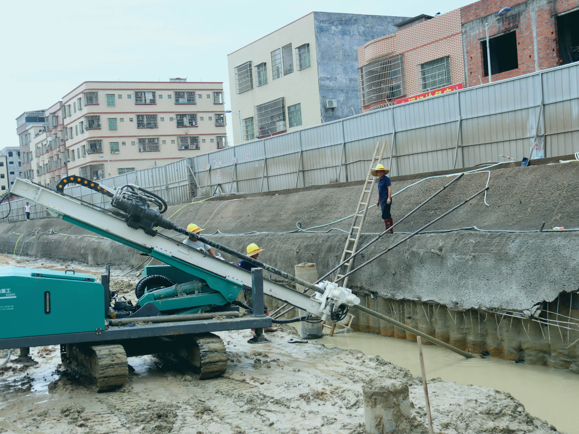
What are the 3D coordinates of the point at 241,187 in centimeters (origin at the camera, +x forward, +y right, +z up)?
(2301, -213, 129)

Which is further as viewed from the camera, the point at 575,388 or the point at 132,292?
the point at 132,292

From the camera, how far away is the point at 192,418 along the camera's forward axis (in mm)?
5739

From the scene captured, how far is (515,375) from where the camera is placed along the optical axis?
738 centimetres

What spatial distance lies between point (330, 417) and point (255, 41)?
29978 mm

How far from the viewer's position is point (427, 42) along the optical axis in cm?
2222

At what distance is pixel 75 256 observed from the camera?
26771mm

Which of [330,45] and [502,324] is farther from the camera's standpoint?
[330,45]

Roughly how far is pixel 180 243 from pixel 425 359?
167 inches

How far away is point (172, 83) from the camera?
55.3 metres

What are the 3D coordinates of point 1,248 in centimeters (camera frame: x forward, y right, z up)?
(3824, -2111, -233)

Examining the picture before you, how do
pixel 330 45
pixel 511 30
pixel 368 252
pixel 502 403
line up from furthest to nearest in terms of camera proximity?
1. pixel 330 45
2. pixel 511 30
3. pixel 368 252
4. pixel 502 403

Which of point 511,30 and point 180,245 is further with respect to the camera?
point 511,30

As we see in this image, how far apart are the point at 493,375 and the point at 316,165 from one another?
484 inches

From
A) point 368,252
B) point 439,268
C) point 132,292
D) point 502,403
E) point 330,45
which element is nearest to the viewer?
point 502,403

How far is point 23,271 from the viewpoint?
21.2 feet

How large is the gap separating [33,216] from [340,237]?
41.6 m

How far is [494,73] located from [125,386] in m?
18.8

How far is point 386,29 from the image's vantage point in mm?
30752

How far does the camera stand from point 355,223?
12338 millimetres

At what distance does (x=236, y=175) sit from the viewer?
23.3 meters

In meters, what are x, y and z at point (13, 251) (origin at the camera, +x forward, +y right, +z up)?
(35.55, -18.81, -2.38)

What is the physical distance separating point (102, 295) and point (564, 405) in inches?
229
